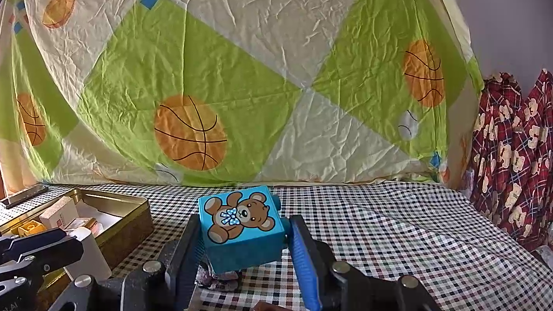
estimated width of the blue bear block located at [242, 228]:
0.037 m.
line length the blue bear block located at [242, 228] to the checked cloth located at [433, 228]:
0.363 m.
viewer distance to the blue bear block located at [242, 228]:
0.107 m.
